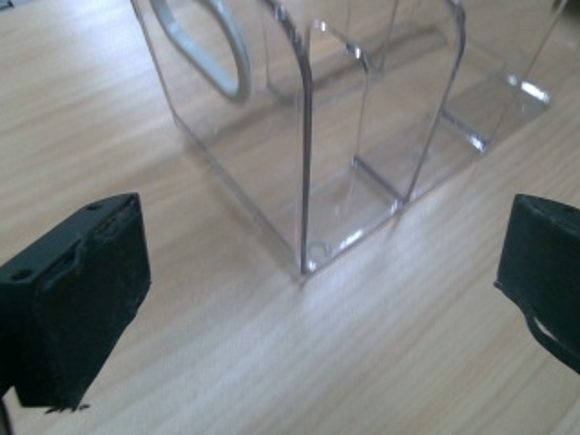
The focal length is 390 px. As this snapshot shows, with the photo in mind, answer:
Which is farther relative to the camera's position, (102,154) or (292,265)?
(102,154)

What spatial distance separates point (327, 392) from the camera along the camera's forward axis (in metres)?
0.185

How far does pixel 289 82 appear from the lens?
30.8cm

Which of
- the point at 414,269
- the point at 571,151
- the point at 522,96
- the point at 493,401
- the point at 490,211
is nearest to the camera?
the point at 493,401

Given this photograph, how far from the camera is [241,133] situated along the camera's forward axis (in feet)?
0.913

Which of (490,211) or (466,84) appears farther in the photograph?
(466,84)

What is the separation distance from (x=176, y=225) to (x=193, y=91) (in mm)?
121

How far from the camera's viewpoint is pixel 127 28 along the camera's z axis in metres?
0.352

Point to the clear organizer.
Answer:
(314,136)

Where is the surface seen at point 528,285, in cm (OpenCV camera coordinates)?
(5.4, 1.5, 8.7)

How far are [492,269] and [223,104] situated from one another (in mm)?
213

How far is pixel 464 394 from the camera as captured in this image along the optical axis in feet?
0.600

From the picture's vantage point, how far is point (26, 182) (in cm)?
25.8

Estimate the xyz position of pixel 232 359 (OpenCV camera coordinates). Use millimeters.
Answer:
(-28, 70, 194)

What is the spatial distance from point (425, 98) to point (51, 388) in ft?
0.969

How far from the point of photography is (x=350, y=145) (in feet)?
0.887

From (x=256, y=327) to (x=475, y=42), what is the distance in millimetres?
303

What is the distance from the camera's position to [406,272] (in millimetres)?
218
